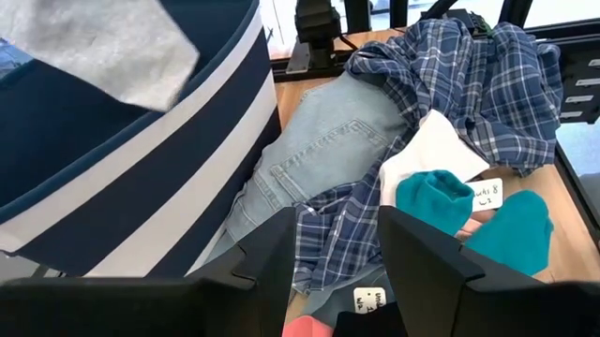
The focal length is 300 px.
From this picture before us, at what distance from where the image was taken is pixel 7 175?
393mm

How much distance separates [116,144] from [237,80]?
167 millimetres

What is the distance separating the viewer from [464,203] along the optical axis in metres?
0.301

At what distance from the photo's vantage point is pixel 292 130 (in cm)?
44.2

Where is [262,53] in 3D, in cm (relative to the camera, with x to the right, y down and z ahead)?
(-5.7, -16.5, 42.5)

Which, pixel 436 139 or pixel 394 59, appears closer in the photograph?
pixel 436 139

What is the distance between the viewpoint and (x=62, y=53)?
0.255 m

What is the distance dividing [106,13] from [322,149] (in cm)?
27.8

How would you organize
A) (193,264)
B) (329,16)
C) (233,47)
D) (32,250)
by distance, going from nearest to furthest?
(32,250)
(233,47)
(193,264)
(329,16)

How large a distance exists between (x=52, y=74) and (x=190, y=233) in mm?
308

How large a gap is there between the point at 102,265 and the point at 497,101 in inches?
20.90

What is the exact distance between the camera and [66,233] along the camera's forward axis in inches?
10.01

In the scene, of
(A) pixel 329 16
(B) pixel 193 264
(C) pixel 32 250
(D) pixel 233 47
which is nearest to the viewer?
(C) pixel 32 250

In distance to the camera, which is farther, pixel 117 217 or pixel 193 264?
pixel 193 264

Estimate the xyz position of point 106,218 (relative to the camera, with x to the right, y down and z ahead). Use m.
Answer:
(-0.182, 0.044, 0.279)

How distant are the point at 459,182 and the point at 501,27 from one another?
1.086ft

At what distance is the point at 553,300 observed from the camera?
1.45 inches

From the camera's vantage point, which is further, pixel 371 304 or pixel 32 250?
pixel 371 304

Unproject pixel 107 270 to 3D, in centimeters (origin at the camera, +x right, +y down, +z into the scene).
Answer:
(-19.8, 10.0, 30.4)

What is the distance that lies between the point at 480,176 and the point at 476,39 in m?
0.229

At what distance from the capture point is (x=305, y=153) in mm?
421

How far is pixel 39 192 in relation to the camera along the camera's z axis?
0.224 meters

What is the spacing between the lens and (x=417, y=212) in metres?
0.330
